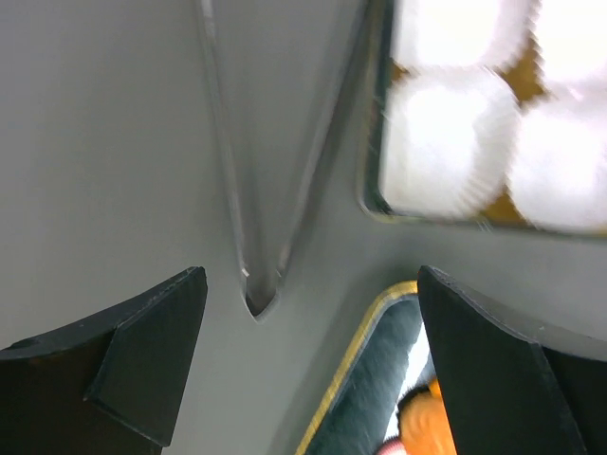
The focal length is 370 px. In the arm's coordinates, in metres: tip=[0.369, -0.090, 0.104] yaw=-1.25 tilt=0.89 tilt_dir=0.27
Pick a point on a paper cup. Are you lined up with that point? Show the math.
Paper cup: pixel (451, 120)
Where the gripper would land if it went straight down: (303, 260)
Gap right in the picture ≈ 0.087 m
Gap up in the picture ≈ 0.083 m
Picture right, in the arm's axes = (cos(yaw), sin(yaw)) = (cos(-1.25), sin(-1.25)) = (0.315, -0.949)
Picture up, in the arm's axes = (-sin(yaw), cos(yaw)) = (0.949, 0.315)
Move = gap right * picture right + gap up * picture up = 0.087 * (0.315, -0.949) + 0.083 * (0.949, 0.315) = (0.106, -0.056) m
New position = tip + move = (0.369, -0.090) + (0.106, -0.056) = (0.475, -0.146) m
Length of the move = sqrt(0.106^2 + (-0.056)^2) = 0.120 m
Lined up (within 0.02 m)? 0.120 >= 0.02, so no
